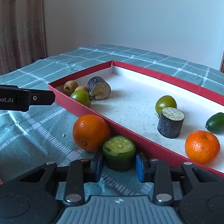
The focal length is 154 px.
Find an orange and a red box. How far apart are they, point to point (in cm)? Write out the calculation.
Orange: pixel (90, 132), depth ≈ 15.7 cm
Red box: pixel (161, 149), depth ≈ 14.4 cm
Difference across the image ≈ 7.3 cm
Depth difference = 15.7 - 14.4 = 1.3 cm
Total distance = √(difference across the image² + depth difference²) = √(7.3² + 1.3²) = 7.4 cm
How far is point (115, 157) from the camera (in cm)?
13.4
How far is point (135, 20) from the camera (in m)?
0.750
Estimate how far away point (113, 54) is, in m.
0.564
